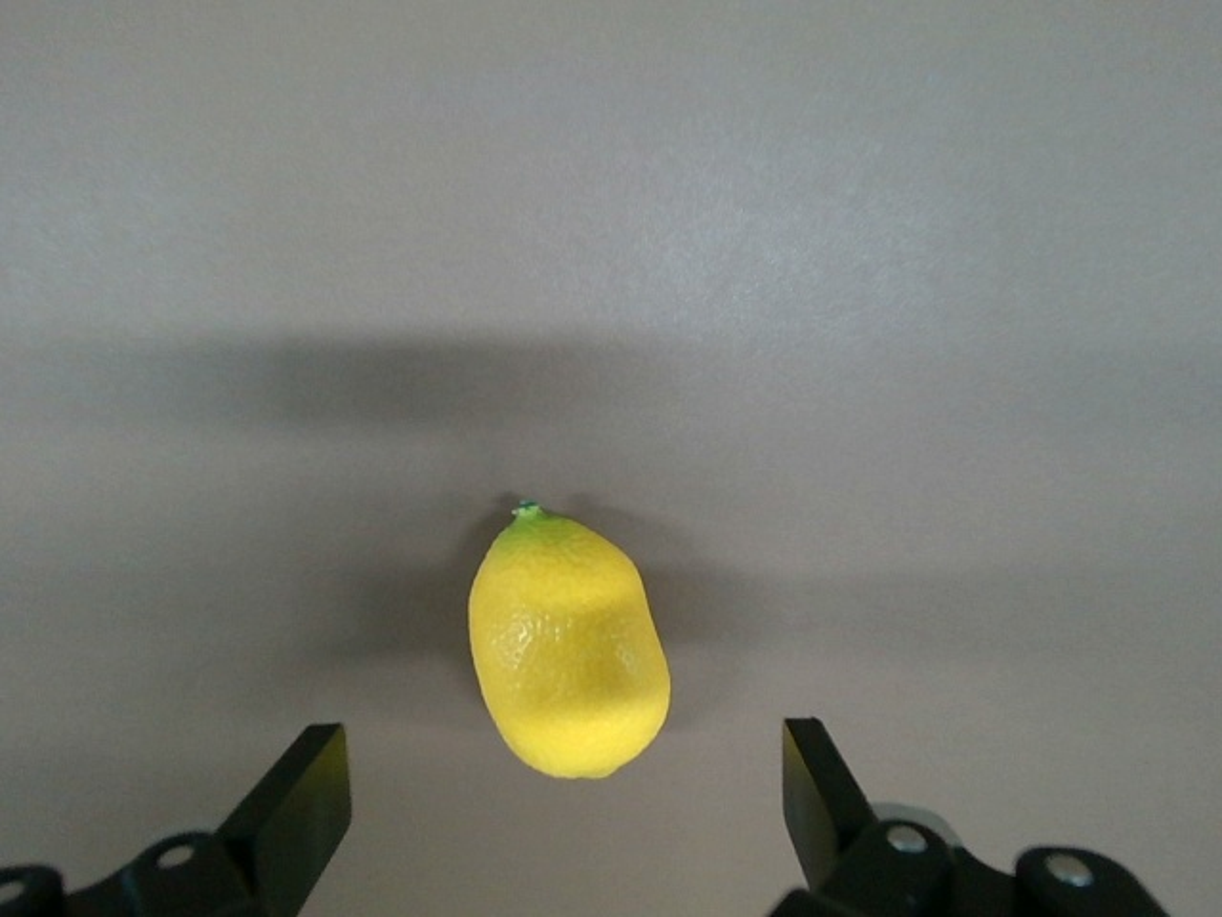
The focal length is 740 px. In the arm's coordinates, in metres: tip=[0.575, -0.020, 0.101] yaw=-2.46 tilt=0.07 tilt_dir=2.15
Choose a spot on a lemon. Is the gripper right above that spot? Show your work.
Lemon: pixel (566, 648)
Where the gripper would land: (578, 624)
Error right in the picture ≈ -0.003 m
Error up in the picture ≈ -0.007 m
Picture right, in the arm's axes = (cos(yaw), sin(yaw)) = (cos(-2.46), sin(-2.46)) = (-0.777, -0.630)
Picture up, in the arm's axes = (-sin(yaw), cos(yaw)) = (0.630, -0.777)
Move = error right × picture right + error up × picture up = -0.003 × (-0.777, -0.630) + (-0.007) × (0.630, -0.777) = (-0.002, 0.007) m
New position = tip + move = (0.575, -0.020) + (-0.002, 0.007) = (0.573, -0.013) m
Length of the move = √((-0.002)² + 0.007²) = 0.007 m
Lined up (within 0.02 m)? 0.007 < 0.02, so yes
